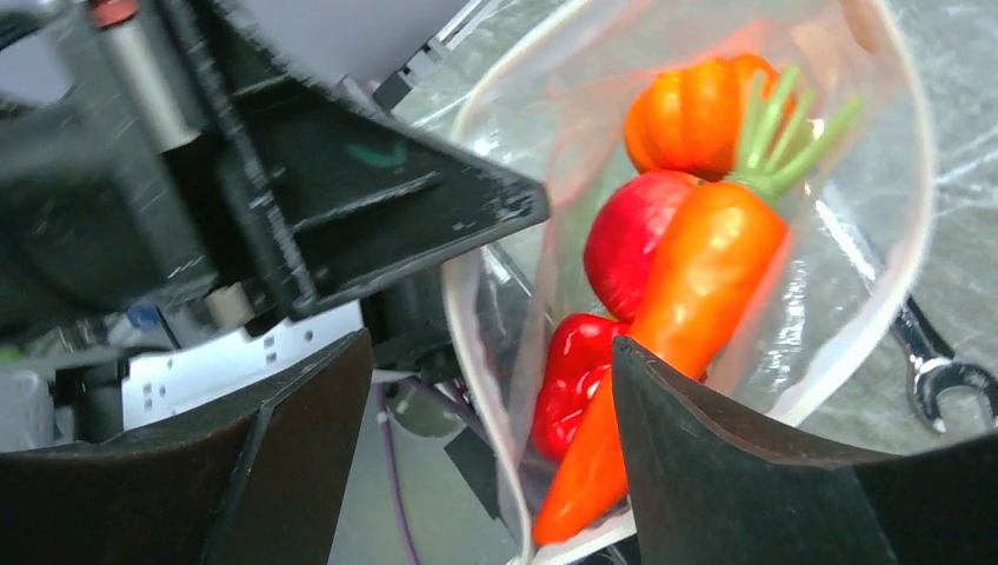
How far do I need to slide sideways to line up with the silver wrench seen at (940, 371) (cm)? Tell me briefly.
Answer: My estimate is 26.1 centimetres to the right.
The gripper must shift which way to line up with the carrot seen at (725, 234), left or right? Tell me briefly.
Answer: Pretty sure it's right.
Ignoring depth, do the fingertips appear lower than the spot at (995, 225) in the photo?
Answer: Yes.
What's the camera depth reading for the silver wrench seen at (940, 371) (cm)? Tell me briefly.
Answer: 29.9 centimetres or so.
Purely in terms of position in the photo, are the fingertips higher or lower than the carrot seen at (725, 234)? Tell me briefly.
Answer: The fingertips are lower in the photo.
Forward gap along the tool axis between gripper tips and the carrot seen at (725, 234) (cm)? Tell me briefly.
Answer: Still 4.8 centimetres.
